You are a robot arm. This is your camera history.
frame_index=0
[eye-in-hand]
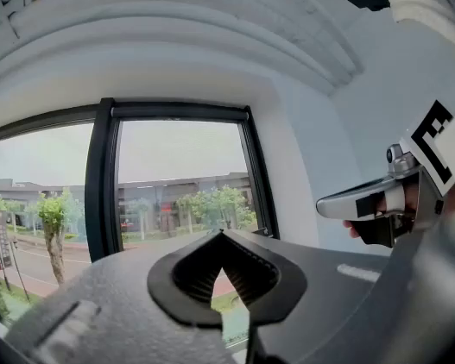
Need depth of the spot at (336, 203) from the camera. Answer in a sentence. The distance between the camera and the spot at (336, 203) comes out to 12.9 centimeters.
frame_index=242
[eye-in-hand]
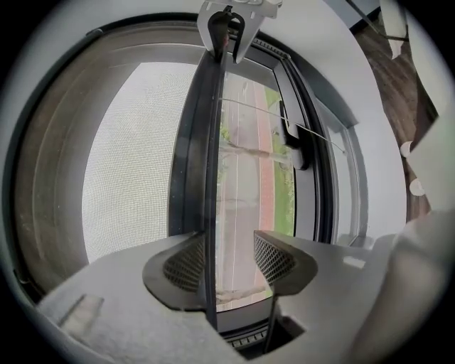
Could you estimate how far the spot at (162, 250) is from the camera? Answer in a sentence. The spot at (162, 250) appears at a camera distance of 6.2 centimeters.
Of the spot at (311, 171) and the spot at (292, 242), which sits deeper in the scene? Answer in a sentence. As for the spot at (311, 171) and the spot at (292, 242), the farther away is the spot at (311, 171).
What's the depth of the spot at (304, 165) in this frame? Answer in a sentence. Seen from the camera, the spot at (304, 165) lies at a depth of 21.0 centimeters.
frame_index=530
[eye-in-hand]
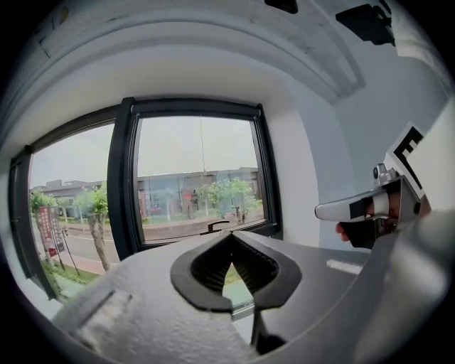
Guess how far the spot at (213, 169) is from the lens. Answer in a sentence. Looking through the camera, the spot at (213, 169) is about 65.2 centimeters away.
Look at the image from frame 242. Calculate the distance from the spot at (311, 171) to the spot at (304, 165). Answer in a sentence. Going straight from the spot at (311, 171) to the spot at (304, 165) covers 1.9 centimeters.
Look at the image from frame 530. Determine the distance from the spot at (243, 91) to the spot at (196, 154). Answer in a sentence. The spot at (243, 91) and the spot at (196, 154) are 54.9 centimeters apart.
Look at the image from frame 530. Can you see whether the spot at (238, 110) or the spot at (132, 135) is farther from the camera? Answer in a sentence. Depth comparison of the spot at (238, 110) and the spot at (132, 135): the farther is the spot at (238, 110).
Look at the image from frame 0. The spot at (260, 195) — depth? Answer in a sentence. The scene depth at the spot at (260, 195) is 74.3 centimeters.
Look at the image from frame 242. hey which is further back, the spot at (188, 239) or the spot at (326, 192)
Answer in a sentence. Between the spot at (188, 239) and the spot at (326, 192), the object deeper in the scene is the spot at (326, 192).
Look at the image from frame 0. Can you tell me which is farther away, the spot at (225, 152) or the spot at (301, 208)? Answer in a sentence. Looking at the spot at (225, 152) and the spot at (301, 208), the one further back is the spot at (225, 152).
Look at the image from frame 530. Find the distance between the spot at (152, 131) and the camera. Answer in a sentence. As far as I can tell, the spot at (152, 131) is 55.3 centimeters from the camera.
